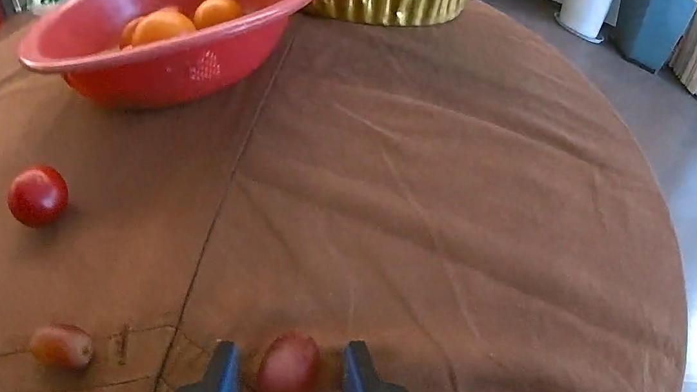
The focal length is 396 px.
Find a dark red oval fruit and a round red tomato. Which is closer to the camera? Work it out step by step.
Dark red oval fruit: at (289, 370), depth ~ 11.4 cm
Round red tomato: at (37, 196), depth ~ 15.4 cm
Comparison: 11.4 < 15.4
Closer to the camera: dark red oval fruit
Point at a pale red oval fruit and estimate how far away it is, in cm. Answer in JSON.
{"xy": [61, 347], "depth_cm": 12.1}
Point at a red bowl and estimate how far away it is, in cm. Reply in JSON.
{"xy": [225, 63], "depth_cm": 18.9}
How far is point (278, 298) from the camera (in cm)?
14.4
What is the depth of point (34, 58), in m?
0.17
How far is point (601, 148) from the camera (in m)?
0.19
